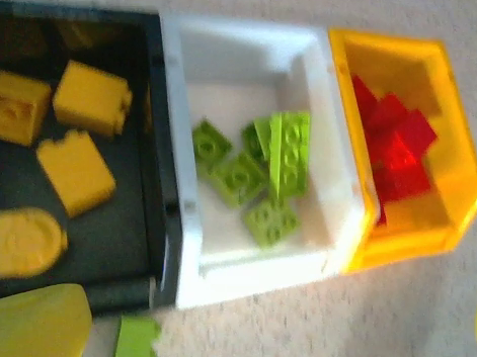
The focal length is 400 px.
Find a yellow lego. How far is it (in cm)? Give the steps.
Location: (78, 173)
Edge pixels: (60, 140), (95, 205)
Apparent span = √((95 − 60)² + (205 − 140)²) = 74 px
Actual span ≈ 4.6 cm
Distance = focal length × actual span ÷ apparent span = 400 × 4.6 ÷ 74 = 24.9 cm
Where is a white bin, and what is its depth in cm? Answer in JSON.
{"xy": [240, 71], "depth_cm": 31.7}
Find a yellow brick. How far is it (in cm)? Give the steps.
Location: (13, 101)
Edge pixels: (2, 138), (19, 75)
Apparent span = √((19 − 2)² + (138 − 75)²) = 65 px
Actual span ≈ 4.2 cm
Distance = focal length × actual span ÷ apparent span = 400 × 4.2 ÷ 65 = 25.8 cm
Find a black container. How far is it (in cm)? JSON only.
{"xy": [124, 253], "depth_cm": 26.8}
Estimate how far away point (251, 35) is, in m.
0.27
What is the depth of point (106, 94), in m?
0.26
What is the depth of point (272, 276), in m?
0.27
